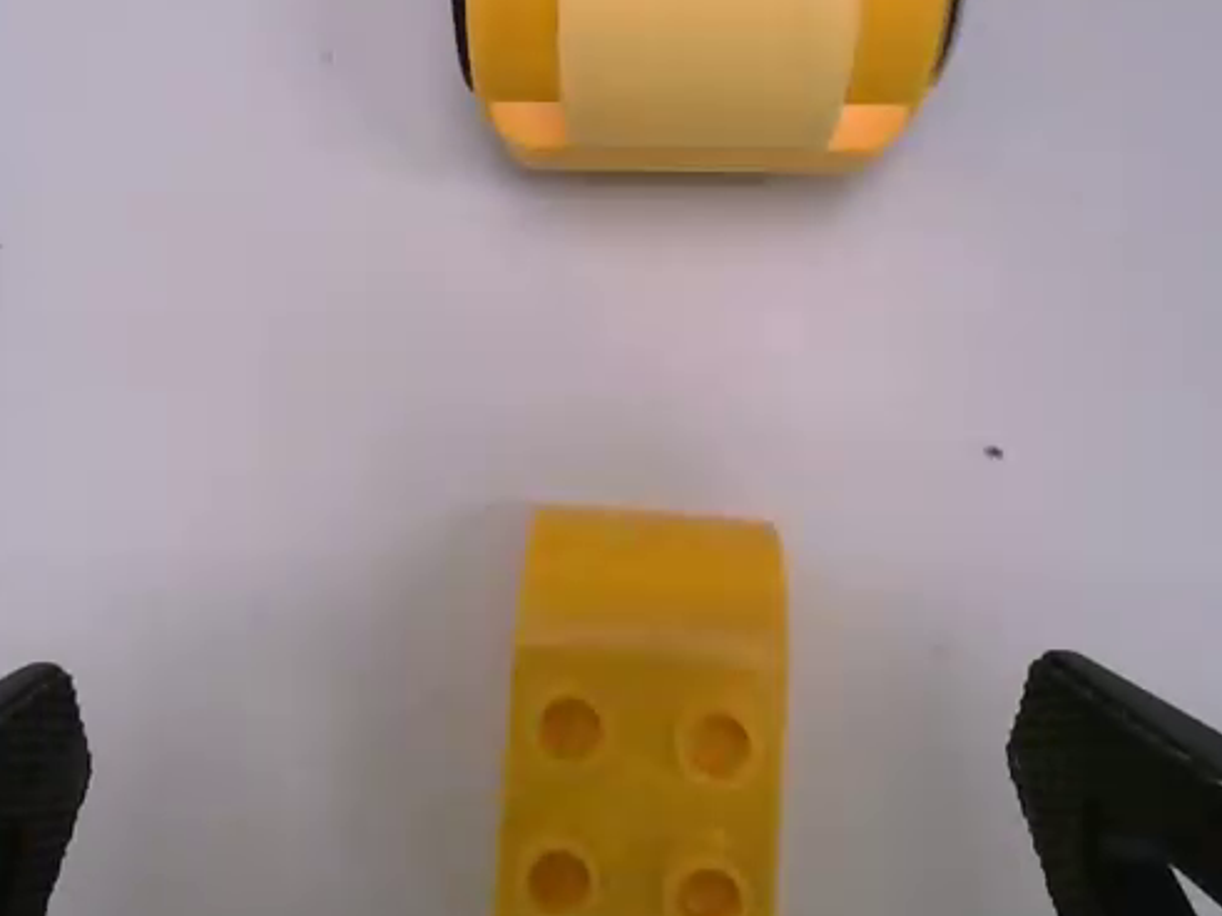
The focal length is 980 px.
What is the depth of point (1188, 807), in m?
0.070
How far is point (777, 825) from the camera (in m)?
0.104
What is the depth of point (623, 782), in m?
0.105
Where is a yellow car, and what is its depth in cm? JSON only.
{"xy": [705, 16], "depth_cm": 10.5}
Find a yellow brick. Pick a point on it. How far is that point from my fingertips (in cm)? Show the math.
Where the fingertips would meet: pixel (551, 713), depth: about 9.5 cm
Yellow brick: pixel (648, 738), depth: about 10.6 cm
Forward = object depth - fingertip depth = 10.6 - 9.5 = 1.1 cm
Right of the fingertips: about 1.1 cm
Down from the fingertips: about 0.7 cm
Total distance = sqrt(forward^2 + right^2 + down^2) = sqrt(1.1^2 + 1.1^2 + 0.7^2) = 1.7 cm
